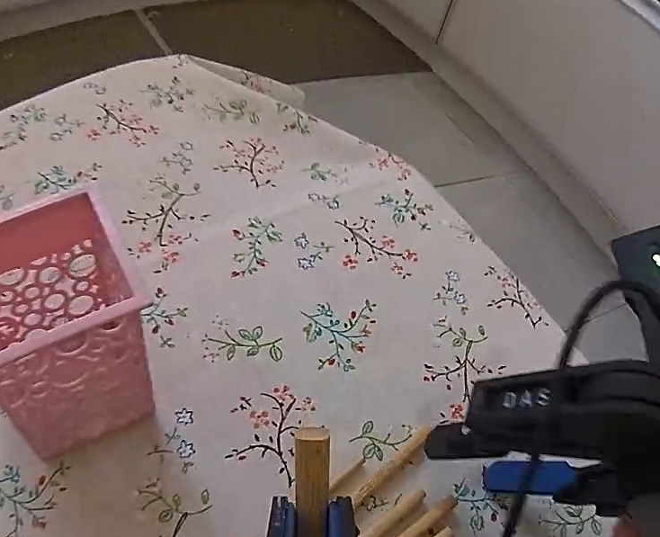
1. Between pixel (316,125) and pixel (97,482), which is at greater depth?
Pixel (316,125)
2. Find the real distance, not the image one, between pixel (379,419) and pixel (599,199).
26.9 in
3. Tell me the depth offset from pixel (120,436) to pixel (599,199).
21.6 in
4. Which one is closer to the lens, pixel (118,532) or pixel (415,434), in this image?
Pixel (118,532)
